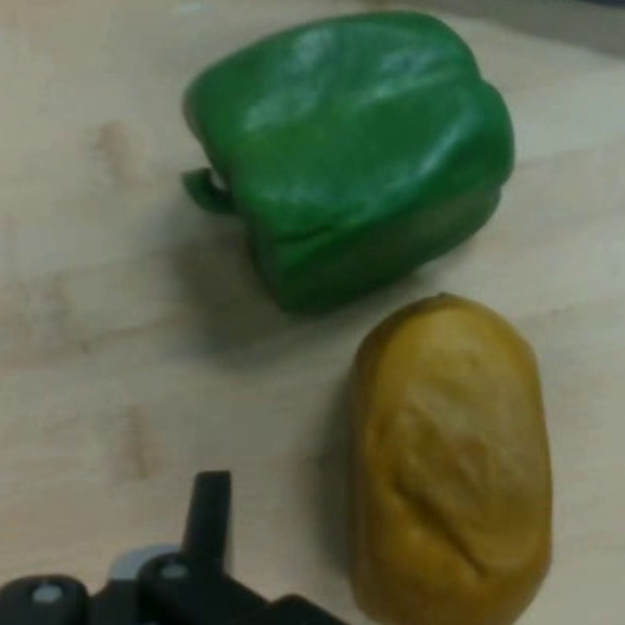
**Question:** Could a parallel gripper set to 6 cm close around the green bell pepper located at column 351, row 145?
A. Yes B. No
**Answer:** B

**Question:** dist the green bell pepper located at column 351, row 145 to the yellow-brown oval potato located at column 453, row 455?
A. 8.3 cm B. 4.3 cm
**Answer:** A

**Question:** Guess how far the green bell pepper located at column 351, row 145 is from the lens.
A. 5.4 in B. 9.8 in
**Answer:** B

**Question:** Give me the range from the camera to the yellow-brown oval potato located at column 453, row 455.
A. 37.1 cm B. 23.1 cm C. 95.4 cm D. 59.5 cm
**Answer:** B

